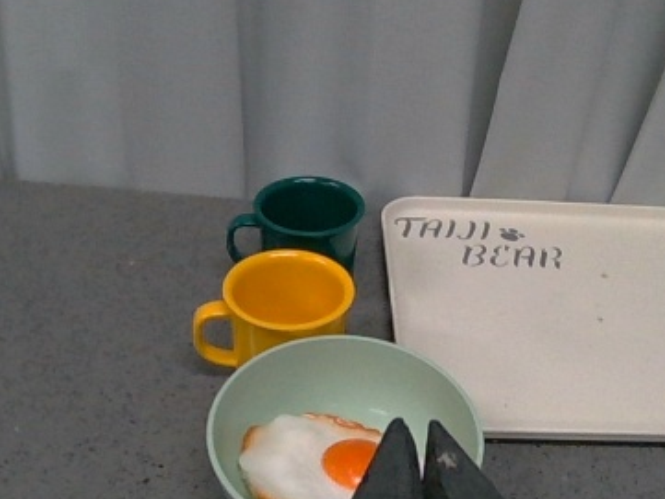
range to the spot at pixel (43, 100) (cm)	61.5
the spot at pixel (527, 26) range from camera (cm)	54.4
the spot at pixel (312, 32) camera range (cm)	56.8
less depth (the spot at pixel (164, 433) vs the spot at pixel (168, 32))	spot at pixel (164, 433)
the spot at pixel (23, 115) range from camera (cm)	62.5
the spot at pixel (203, 142) / the spot at pixel (527, 26) distance (cm)	27.0
est. distance the spot at pixel (164, 433) to the spot at pixel (312, 32) (cm)	32.0
the spot at pixel (203, 142) observed depth (cm)	62.2
